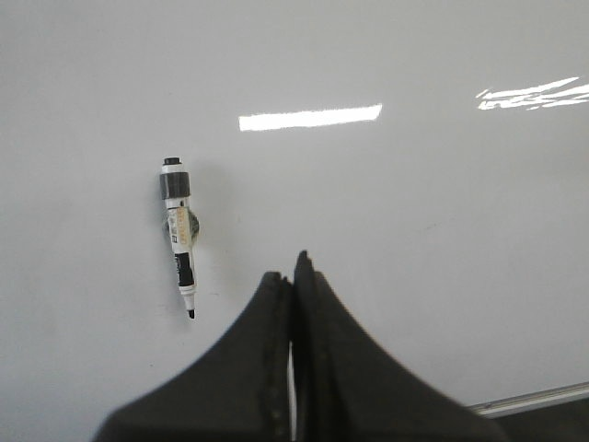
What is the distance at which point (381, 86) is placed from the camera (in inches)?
16.92

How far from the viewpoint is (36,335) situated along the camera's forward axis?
40.6cm

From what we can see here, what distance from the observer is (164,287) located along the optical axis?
0.416 m

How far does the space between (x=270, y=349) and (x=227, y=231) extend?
0.345 meters

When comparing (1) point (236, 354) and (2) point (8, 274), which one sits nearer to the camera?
(1) point (236, 354)

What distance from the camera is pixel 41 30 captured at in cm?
38.6

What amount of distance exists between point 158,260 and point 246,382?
0.367 metres

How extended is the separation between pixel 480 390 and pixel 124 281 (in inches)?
14.70

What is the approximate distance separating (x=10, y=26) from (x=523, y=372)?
587mm

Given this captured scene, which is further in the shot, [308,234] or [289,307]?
[308,234]

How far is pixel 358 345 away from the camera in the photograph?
8.4 cm

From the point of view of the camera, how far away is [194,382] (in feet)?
0.218

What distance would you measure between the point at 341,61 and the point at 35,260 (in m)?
0.328

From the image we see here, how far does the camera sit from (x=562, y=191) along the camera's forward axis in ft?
1.522

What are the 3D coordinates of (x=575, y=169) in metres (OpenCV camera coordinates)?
(0.286, -0.031, 0.464)

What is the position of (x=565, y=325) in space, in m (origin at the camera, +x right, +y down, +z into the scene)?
(0.283, 0.131, 0.477)

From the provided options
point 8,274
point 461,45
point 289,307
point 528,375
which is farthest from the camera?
point 528,375

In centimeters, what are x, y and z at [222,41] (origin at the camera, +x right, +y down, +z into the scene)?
(-6.5, -14.2, 40.6)

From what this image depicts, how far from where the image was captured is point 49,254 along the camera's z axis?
15.79 inches

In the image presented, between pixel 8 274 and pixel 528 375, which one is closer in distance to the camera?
pixel 8 274

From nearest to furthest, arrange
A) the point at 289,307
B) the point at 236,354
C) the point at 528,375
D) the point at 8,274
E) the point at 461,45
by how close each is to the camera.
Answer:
1. the point at 236,354
2. the point at 289,307
3. the point at 8,274
4. the point at 461,45
5. the point at 528,375

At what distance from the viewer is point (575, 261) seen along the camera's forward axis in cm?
47.2

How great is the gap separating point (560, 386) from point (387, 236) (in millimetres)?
256
